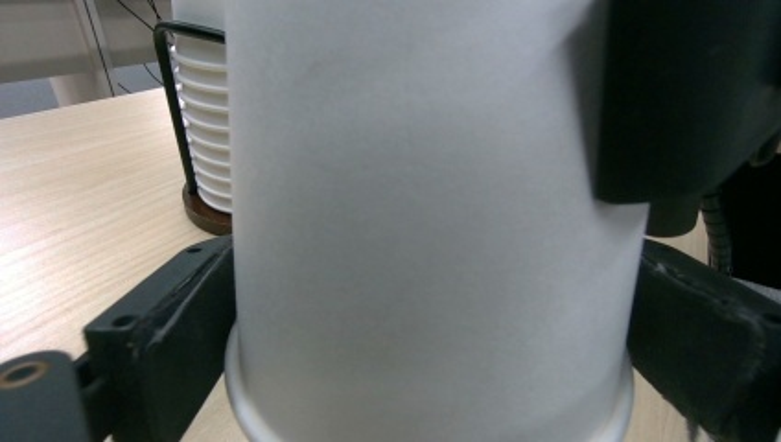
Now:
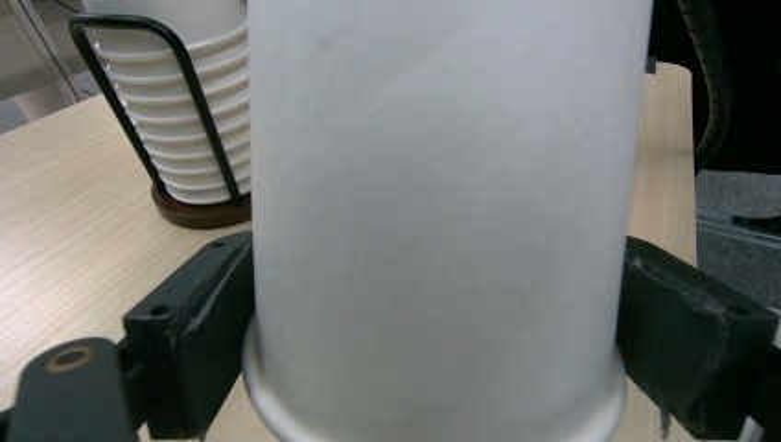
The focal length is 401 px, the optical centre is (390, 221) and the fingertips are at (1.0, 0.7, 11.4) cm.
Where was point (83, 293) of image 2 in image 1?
[98, 278]
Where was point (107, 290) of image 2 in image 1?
[124, 278]
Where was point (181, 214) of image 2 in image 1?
[208, 219]
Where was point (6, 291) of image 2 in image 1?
[8, 269]
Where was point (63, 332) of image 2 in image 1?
[72, 313]
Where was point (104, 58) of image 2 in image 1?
[177, 60]
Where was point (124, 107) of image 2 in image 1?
[181, 108]
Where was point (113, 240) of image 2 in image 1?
[135, 231]
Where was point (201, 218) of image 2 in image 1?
[224, 225]
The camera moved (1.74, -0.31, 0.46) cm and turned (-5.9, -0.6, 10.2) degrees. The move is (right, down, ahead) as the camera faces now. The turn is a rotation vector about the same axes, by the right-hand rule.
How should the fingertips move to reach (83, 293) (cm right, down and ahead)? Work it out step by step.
In image 1: (98, 278)
Lens distortion: small
Without the rotation = (98, 278) rotated by (5.9, 0.6, -10.2) degrees = (120, 285)
Disparity in x = 120 - 83 = 37 px
Pixels from centre = 120 - 390 = -270 px
Depth = (focal length × move right - pixels from centre × move ahead) / disparity = (401 × 1.74 - (-270) × 0.46) / 37 = (697.74 - (-124.2)) / 37 = 821.94 / 37 = 22.2 cm
Right of the camera ≈ -17.2 cm
Down from the camera ≈ 4.0 cm
From the fingertips = (right, down, depth) - fingertips = (-17.2, 4.0, 22.2) - (1.0, 0.7, 11.4) = (-18.2, 3.3, 10.8) cm
If I closed now, would that point be between the fingertips? no
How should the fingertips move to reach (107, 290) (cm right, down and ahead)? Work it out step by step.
In image 1: (124, 278)
Lens distortion: small
Without the rotation = (124, 278) rotated by (5.9, 0.6, -10.2) degrees = (144, 281)
Disparity in x = 144 - 107 = 37 px
Pixels from centre = 144 - 390 = -246 px
Depth = (focal length × move right - pixels from centre × move ahead) / disparity = (401 × 1.74 - (-246) × 0.46) / 37 = (697.74 - (-113.16)) / 37 = 810.9 / 37 = 21.9 cm
Right of the camera = (x - centre x) × depth / focal length = (107 - 390) × 21.9 / 401 = -15.5 cm
Down from the camera = (y - centre y) × depth / focal length = (290 - 221) × 21.9 / 401 = 3.8 cm
From the fingertips = (right, down, depth) - fingertips = (-15.5, 3.8, 21.9) - (1.0, 0.7, 11.4) = (-16.5, 3.1, 10.5) cm
If I closed now, would that point be between the fingertips? no
